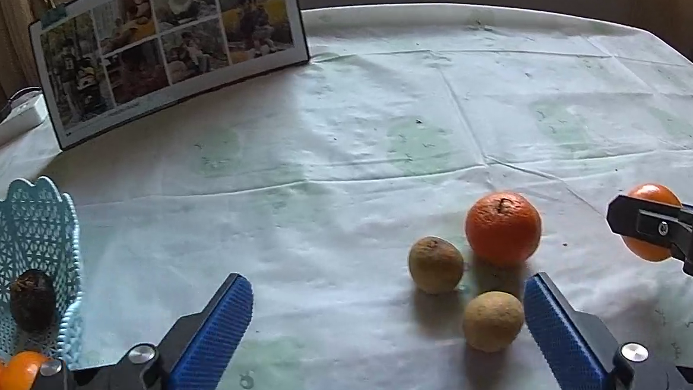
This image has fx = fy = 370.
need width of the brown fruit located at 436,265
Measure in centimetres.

2.5 cm.

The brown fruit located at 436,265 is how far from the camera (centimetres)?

16.1 cm.

